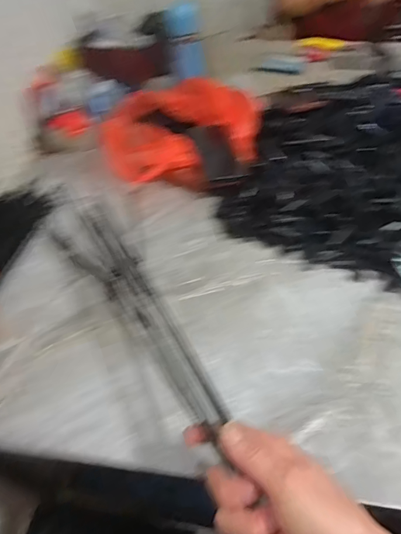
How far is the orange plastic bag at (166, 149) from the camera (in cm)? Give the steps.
Edge pixels: (99, 132), (258, 132)
Actual size ≈ 28.8 cm
Size in pixels = 258 - 99 = 159 px
Focal length ≈ 360 px
Distance = focal length · actual size / size in pixels = 360 · 28.8 / 159 = 65.2 cm
